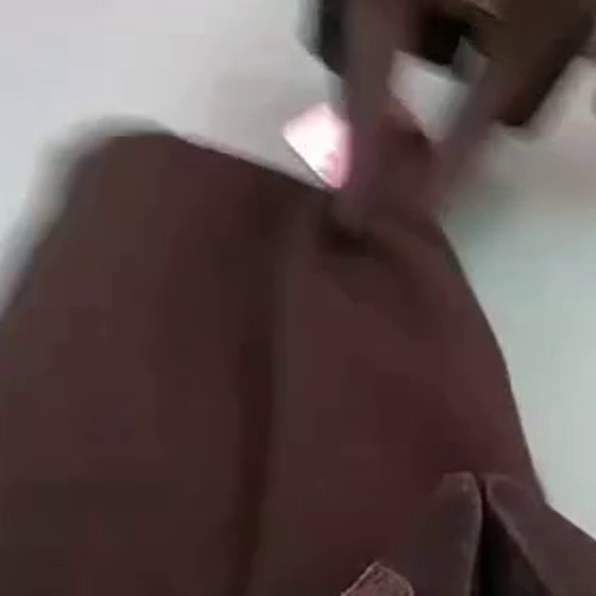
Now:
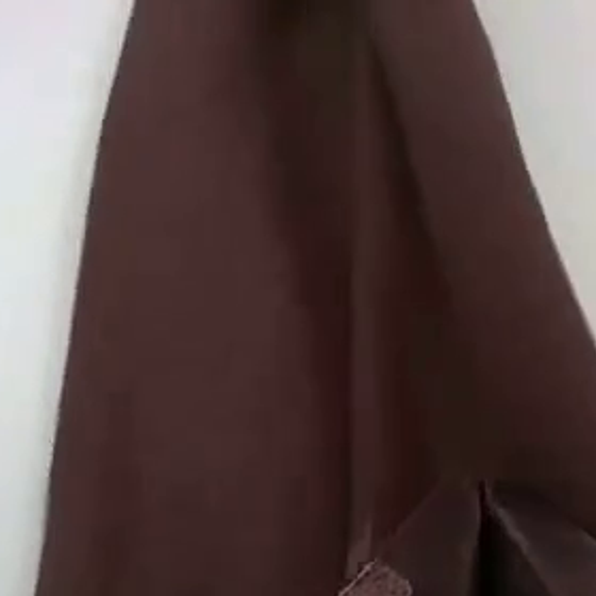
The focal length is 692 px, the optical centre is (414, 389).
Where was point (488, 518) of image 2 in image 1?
on the gripper
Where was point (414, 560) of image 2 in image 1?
on the gripper
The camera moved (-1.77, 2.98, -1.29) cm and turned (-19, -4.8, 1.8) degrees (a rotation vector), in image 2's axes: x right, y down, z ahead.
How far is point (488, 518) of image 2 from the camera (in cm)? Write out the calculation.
In image 1: it moves with the camera, so can't triangulate
Depth by eye ≈ 9.1 cm
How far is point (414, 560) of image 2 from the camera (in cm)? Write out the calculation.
In image 1: it moves with the camera, so can't triangulate
Depth by eye ≈ 7.5 cm
